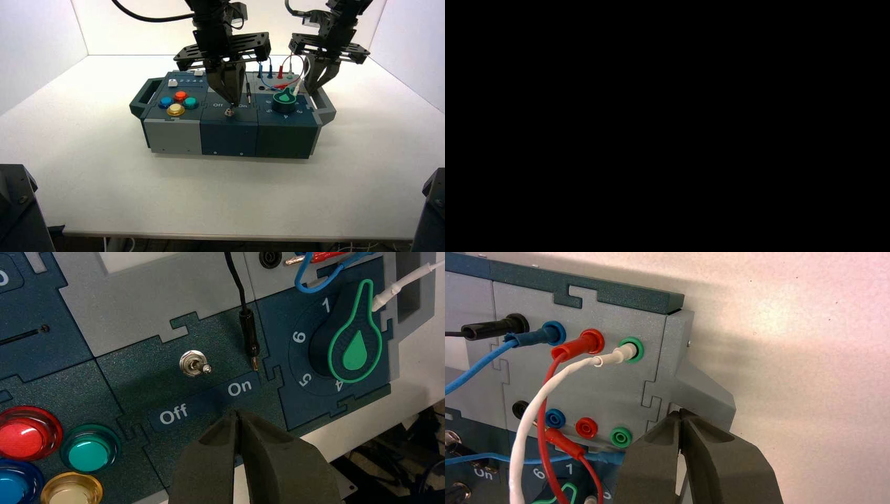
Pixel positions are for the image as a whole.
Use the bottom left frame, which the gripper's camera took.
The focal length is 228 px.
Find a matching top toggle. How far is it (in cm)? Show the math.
Position in the image: (195, 364)
Endpoints: (179, 367), (207, 359)
Apparent size = √((207 − 179)² + (367 − 359)²) = 29 px
Physical size ≈ 1.7 cm
Depth = focal length × physical size / apparent size = 228 × 1.7 / 29 = 13.4 cm
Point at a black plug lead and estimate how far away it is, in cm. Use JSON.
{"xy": [251, 341], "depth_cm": 13.0}
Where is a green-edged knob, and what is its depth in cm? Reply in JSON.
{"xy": [353, 336], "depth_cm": 14.4}
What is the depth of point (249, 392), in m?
0.157
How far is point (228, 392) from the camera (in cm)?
15.3
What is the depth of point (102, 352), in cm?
12.5
